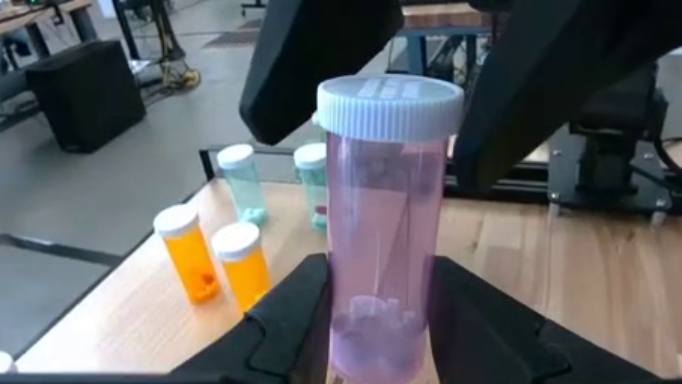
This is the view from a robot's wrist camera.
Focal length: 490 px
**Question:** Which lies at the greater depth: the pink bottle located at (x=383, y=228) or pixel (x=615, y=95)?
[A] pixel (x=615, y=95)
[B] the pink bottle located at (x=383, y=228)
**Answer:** A

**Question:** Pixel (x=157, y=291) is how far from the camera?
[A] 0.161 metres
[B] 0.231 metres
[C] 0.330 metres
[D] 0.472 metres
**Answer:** C

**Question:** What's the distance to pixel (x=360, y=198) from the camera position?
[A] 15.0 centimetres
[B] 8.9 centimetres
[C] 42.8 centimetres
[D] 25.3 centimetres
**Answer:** B

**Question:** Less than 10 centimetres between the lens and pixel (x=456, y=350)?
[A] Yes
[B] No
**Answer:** A

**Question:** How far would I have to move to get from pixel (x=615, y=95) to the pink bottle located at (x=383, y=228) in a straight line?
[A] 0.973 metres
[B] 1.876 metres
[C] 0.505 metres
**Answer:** C

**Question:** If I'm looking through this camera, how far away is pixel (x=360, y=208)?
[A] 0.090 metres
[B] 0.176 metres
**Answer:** A

